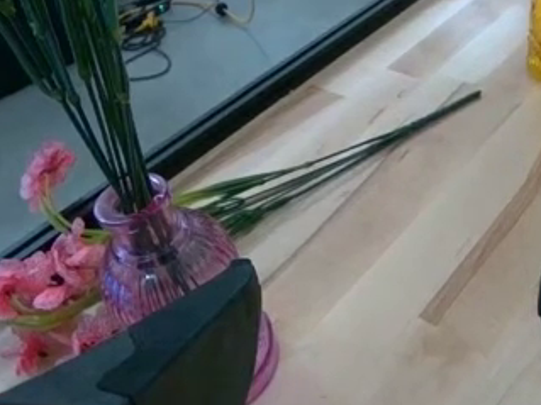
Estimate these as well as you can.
How far is pixel (336, 199) from me, looking through this camera? Give it in cm. Just the number.

38.6

Pixel (163, 316) and pixel (129, 34): which one is nearer to the camera?

pixel (163, 316)

Please tell me whether pixel (414, 246) or pixel (480, 332) is farther from the camera.

pixel (414, 246)

